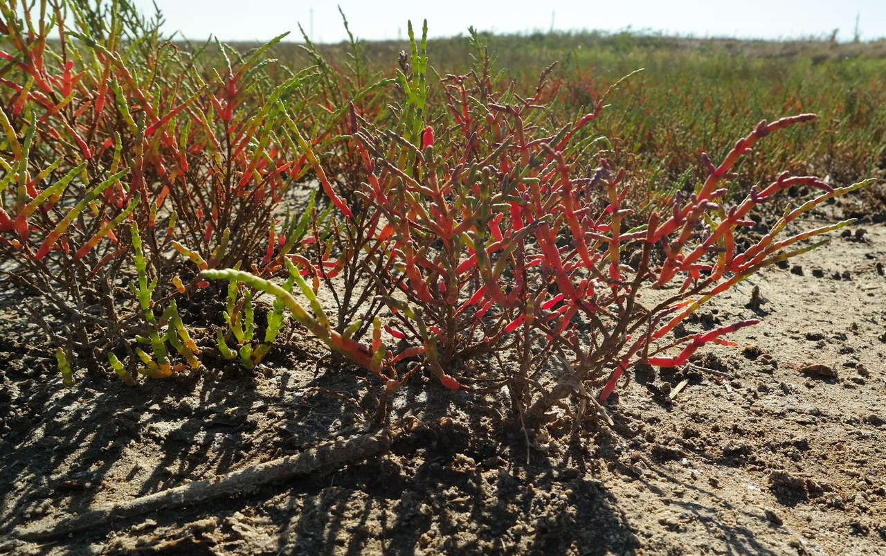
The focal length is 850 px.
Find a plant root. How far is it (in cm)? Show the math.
Pixel: (225, 484)
Opposite edges: (21, 537), (392, 436)
Size in pixels = sqrt((392 - 21)**2 + (537 - 436)**2) = 385 px
Physical size ~ 15.2 cm
Distance from the camera = focal length * physical size / size in pixels = 850 * 15.2 / 385 = 33.6 cm
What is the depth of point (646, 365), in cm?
45.7
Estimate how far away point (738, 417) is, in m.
0.415
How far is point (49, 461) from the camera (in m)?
0.350
